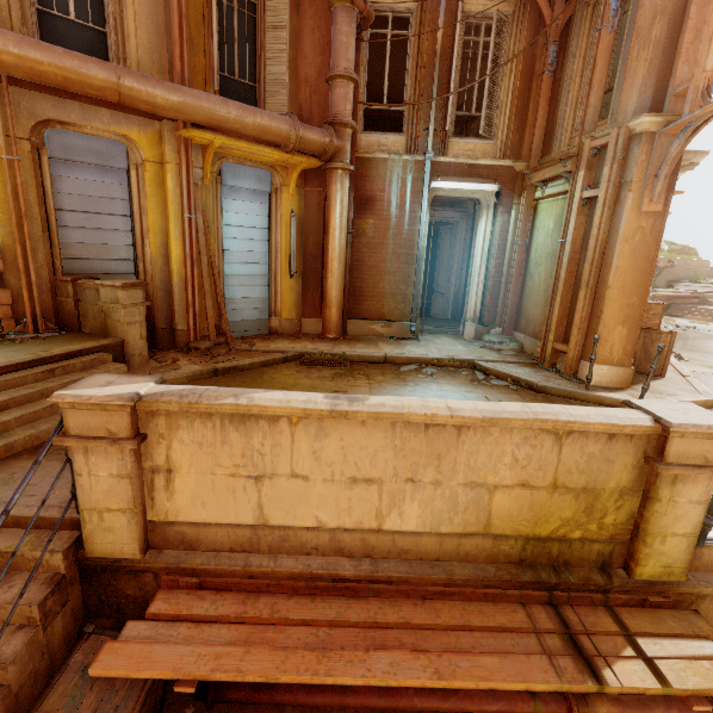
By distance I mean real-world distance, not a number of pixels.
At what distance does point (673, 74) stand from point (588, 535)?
7.16 m

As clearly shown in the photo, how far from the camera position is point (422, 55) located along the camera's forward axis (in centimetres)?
877

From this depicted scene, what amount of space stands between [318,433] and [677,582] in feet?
11.2

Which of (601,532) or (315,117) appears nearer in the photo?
(601,532)

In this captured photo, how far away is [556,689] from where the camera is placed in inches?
109

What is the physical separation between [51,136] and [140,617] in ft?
24.1

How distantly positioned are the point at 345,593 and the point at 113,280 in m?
6.13

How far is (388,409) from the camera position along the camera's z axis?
9.99 ft

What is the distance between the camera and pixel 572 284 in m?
7.71

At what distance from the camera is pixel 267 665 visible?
273 cm

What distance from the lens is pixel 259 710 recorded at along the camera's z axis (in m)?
3.50

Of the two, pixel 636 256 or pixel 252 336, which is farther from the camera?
pixel 252 336

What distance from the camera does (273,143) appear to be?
848 centimetres

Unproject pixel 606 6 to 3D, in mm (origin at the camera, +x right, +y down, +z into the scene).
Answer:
(4448, -6244, 6752)

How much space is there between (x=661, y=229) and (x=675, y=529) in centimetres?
546

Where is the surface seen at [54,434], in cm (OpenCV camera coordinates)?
(-236, 61, 295)

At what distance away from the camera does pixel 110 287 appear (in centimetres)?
634

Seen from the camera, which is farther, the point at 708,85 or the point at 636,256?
the point at 636,256

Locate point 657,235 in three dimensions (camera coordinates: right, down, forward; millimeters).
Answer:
(5139, -2075, 6565)

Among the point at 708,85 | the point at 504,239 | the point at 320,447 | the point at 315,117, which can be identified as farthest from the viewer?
the point at 504,239

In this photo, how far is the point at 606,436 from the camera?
125 inches

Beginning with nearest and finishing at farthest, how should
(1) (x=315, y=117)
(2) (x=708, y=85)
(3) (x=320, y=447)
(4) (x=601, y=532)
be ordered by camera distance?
(3) (x=320, y=447) → (4) (x=601, y=532) → (2) (x=708, y=85) → (1) (x=315, y=117)

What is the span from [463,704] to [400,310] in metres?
7.97
